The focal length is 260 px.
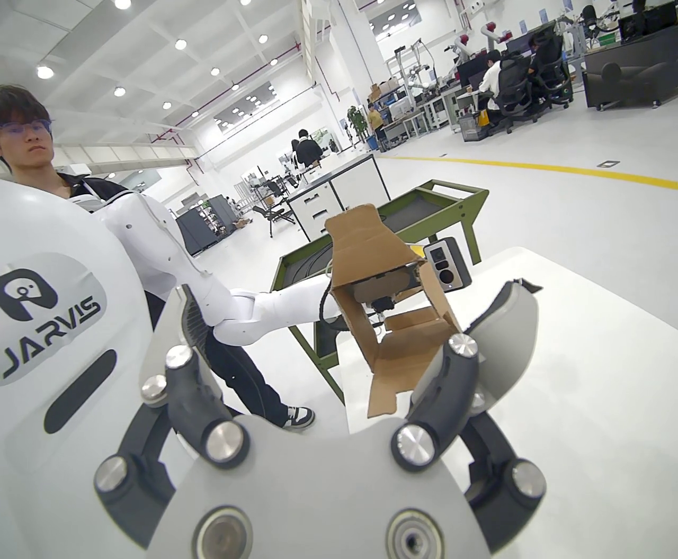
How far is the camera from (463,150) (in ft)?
12.27

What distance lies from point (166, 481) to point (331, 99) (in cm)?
775.3

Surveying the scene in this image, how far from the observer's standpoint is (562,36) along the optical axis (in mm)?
2881

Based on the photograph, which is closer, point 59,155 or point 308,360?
point 308,360

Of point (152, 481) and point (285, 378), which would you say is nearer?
point (152, 481)

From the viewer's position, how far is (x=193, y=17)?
4418mm

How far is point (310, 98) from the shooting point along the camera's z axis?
242.85 inches

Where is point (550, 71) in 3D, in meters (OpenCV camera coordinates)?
(3.122, -2.741, 3.077)

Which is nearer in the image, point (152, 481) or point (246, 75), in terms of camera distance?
point (152, 481)

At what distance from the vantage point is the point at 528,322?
0.254ft

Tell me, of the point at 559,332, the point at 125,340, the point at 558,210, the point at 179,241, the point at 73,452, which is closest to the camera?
the point at 73,452

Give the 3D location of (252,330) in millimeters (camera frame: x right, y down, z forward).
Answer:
(-143, 118, 499)

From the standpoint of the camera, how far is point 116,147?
5.12m

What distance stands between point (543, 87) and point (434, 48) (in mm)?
3507

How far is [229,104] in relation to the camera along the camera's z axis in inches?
244.33

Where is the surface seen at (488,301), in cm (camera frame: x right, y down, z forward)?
(39.6, 7.7, 59.4)

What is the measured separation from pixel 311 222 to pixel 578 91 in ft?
14.93

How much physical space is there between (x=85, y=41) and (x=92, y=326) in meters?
6.10

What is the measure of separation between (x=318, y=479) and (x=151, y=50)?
687.2 centimetres

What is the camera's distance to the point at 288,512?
0.05 m

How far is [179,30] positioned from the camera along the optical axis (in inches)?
175.93

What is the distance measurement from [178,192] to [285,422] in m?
6.22

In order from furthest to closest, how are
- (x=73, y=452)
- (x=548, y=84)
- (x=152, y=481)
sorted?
1. (x=548, y=84)
2. (x=73, y=452)
3. (x=152, y=481)
